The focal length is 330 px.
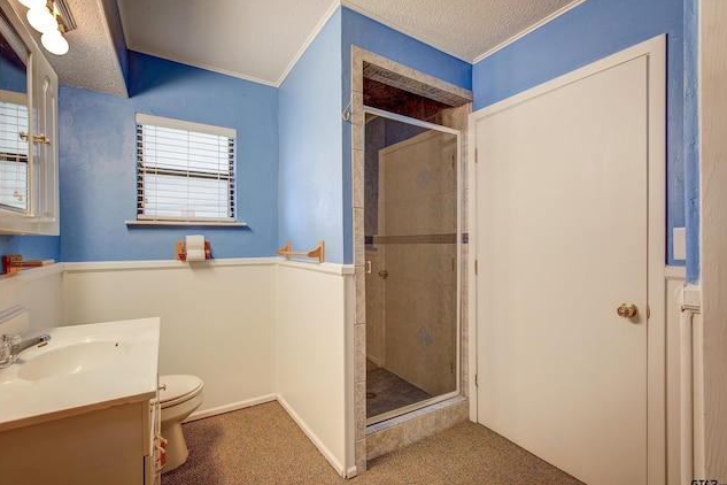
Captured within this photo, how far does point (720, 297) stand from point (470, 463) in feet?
5.72

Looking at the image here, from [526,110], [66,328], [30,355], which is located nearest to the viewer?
[30,355]

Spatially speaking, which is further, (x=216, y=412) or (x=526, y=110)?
(x=216, y=412)

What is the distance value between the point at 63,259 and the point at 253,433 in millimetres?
1553

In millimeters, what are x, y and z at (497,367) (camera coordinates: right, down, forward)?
(854, 793, 2098)

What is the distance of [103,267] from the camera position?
201 centimetres

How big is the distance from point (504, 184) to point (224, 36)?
1907 millimetres

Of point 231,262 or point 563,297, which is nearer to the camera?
point 563,297

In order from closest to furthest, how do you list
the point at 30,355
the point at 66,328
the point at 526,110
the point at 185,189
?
1. the point at 30,355
2. the point at 66,328
3. the point at 526,110
4. the point at 185,189

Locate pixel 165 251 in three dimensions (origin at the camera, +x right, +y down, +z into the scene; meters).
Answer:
(-1.32, 0.06, 2.19)

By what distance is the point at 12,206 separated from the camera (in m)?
1.09

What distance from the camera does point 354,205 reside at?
176 cm

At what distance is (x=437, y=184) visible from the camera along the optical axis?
234cm

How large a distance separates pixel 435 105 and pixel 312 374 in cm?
211

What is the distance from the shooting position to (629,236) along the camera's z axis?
150cm

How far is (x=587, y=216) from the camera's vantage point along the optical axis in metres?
1.64

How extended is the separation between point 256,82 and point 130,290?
172cm

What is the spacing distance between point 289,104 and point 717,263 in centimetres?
238

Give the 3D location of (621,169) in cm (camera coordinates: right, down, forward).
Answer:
(119, -34, 152)

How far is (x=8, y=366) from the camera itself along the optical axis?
110 cm

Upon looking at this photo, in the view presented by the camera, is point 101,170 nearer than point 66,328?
No

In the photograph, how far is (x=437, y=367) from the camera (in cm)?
237

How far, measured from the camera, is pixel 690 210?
2.32ft
